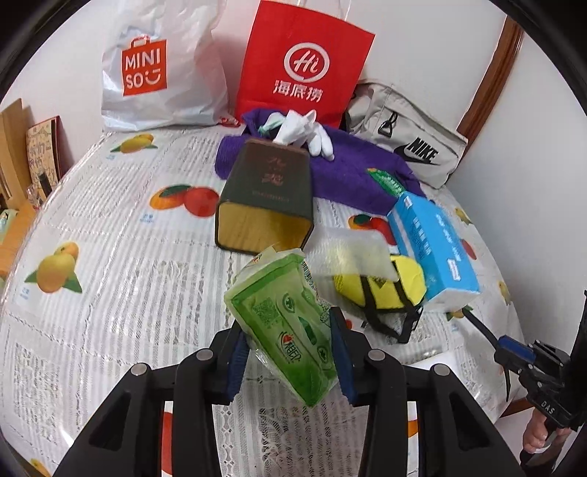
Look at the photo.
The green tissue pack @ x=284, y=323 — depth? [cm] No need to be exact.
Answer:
10 centimetres
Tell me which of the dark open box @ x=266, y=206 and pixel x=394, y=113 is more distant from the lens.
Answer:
pixel x=394, y=113
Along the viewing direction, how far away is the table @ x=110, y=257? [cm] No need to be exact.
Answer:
17 centimetres
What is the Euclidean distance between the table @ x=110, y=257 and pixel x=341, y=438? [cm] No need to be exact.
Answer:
26 centimetres
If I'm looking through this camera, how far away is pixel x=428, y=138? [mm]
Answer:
406 millimetres
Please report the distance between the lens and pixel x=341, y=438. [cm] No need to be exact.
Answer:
13 centimetres
